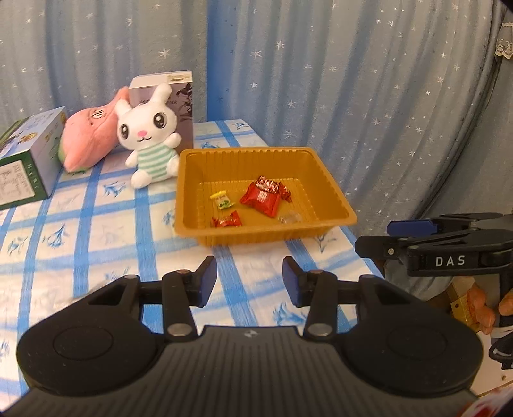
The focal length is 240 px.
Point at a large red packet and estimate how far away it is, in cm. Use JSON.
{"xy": [263, 197], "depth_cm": 42.1}
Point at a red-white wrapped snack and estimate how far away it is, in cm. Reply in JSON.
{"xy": [273, 184], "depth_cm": 46.8}
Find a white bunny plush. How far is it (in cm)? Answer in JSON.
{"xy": [148, 137], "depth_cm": 40.4}
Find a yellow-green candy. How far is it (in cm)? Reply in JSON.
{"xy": [221, 199], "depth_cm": 43.2}
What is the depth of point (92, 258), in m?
0.322
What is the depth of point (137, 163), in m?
0.434
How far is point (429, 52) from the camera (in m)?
0.582
